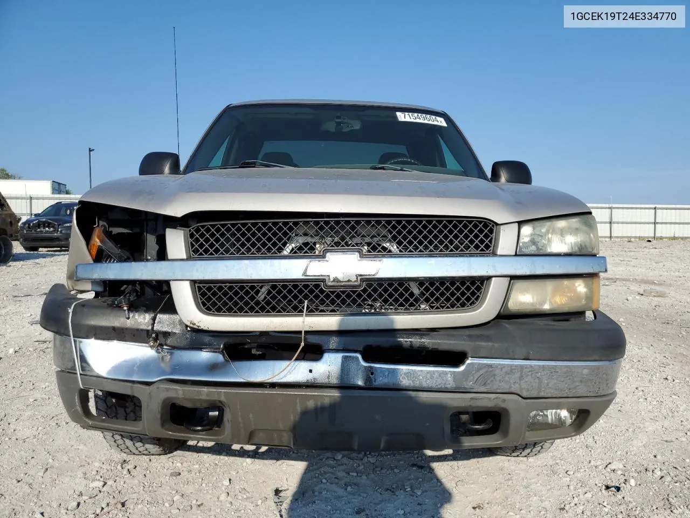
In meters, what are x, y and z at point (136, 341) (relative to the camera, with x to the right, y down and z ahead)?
(-0.76, 0.30, 1.95)

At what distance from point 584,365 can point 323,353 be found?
0.96 meters

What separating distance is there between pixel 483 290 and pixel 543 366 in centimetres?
34

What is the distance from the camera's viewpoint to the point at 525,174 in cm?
312

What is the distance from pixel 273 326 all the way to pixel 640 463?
6.87 feet

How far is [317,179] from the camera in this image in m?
2.27

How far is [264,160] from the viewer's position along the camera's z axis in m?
3.12

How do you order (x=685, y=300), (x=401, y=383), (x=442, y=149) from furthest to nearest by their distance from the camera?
(x=685, y=300) → (x=442, y=149) → (x=401, y=383)

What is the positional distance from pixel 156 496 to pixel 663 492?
2.28 metres

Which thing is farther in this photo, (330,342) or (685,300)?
(685,300)

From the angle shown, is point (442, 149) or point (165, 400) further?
point (442, 149)

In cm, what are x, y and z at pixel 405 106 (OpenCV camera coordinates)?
(43, -109, 380)

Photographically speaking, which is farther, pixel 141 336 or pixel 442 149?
pixel 442 149

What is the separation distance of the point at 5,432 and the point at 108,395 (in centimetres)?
137

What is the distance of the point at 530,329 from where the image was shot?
195cm

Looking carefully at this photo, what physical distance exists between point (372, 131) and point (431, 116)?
469 mm

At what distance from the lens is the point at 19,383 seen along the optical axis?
154 inches

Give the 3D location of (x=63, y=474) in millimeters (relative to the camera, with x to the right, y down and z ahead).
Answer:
(-1358, 1038, 2562)

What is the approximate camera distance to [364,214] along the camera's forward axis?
2.00 meters

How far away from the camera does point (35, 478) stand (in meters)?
2.51

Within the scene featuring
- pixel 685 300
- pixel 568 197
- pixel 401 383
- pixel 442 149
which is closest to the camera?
pixel 401 383

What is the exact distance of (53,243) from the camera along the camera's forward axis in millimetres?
16406

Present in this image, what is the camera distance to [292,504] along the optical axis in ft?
7.58
